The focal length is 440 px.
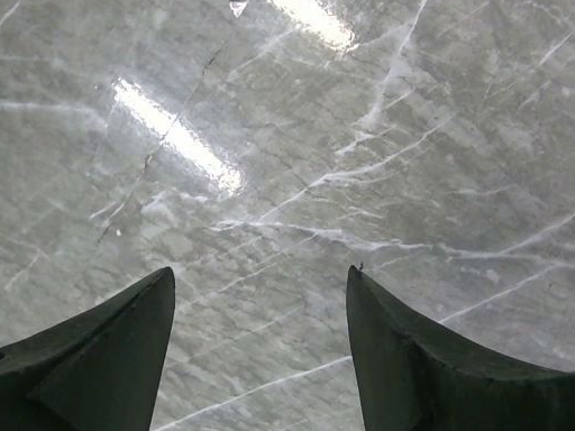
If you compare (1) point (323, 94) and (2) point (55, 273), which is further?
(2) point (55, 273)

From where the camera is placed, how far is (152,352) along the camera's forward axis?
0.122 metres

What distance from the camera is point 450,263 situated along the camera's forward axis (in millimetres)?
249

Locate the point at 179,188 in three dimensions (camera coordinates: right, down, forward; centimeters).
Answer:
(-6.7, -1.7, 27.3)

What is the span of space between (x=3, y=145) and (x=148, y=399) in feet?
0.827

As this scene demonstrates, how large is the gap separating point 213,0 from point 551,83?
7.02 inches

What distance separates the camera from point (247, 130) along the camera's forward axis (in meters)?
0.255

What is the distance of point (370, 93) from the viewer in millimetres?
236

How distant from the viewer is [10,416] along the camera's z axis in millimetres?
57

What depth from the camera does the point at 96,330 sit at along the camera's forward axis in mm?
91

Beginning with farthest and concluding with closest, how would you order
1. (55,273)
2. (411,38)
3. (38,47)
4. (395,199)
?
(55,273), (38,47), (395,199), (411,38)

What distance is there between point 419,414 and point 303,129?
19.3 centimetres

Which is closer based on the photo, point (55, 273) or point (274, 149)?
point (274, 149)

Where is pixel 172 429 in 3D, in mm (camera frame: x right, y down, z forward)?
(-86, 161, 324)

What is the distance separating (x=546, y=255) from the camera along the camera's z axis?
0.238 m

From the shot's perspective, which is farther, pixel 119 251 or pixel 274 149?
pixel 119 251

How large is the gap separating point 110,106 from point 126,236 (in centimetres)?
8.4

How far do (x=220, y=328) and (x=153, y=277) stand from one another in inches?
6.55

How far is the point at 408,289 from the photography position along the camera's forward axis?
25.8 centimetres

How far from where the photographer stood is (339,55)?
0.769 feet

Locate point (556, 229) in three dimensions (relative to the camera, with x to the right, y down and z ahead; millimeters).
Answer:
(141, 7, 233)

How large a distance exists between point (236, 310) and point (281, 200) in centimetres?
8.1

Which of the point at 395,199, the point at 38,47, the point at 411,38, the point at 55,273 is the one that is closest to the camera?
the point at 411,38
